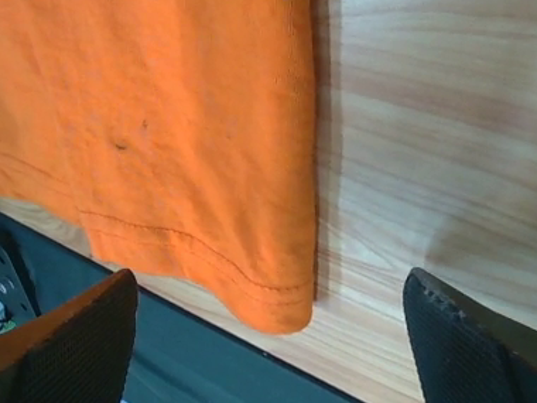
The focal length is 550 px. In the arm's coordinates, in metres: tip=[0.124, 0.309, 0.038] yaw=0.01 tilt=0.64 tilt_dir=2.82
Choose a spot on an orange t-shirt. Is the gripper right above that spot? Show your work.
Orange t-shirt: pixel (110, 26)
Spot straight below the gripper: (315, 244)
Offset right in the image ≈ -0.070 m
Offset up in the image ≈ 0.053 m
Image right, in the arm's axes = (cos(yaw), sin(yaw)) = (cos(0.01), sin(0.01)) = (1.000, 0.010)
Image up, in the arm's axes = (-sin(yaw), cos(yaw)) = (-0.010, 1.000)
Move = offset right · image right + offset up · image up = -0.070 · (1.000, 0.010) + 0.053 · (-0.010, 1.000) = (-0.071, 0.052) m
Goal = tip + move = (0.124, 0.309) + (-0.071, 0.052) = (0.053, 0.361) m
Length of the move = √((-0.071)² + 0.052²) = 0.088 m
Lined up (within 0.02 m)? 0.088 ≥ 0.02, so no
